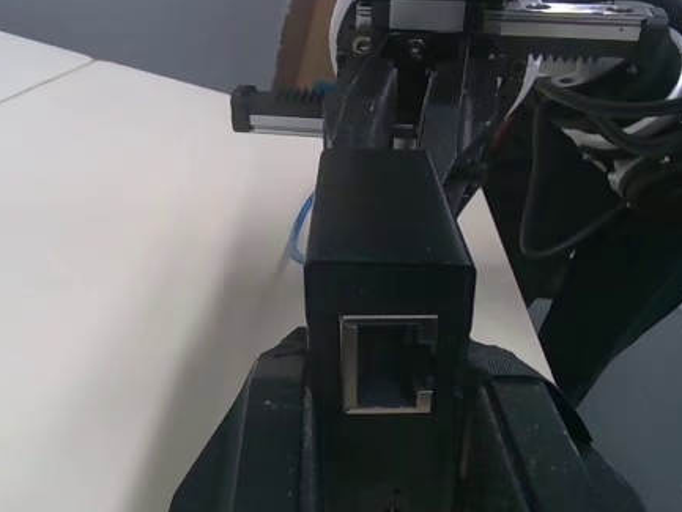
Q: Depth estimate for the point at (359, 353), please. (in meters) Roughly is fine.
A: 0.08
Q: Which of these two is further from the camera: the point at (619, 43), the point at (134, 366)?
A: point at (134, 366)
Q: The point at (90, 400) — depth, in meters? Roughly is fine.
A: 0.22
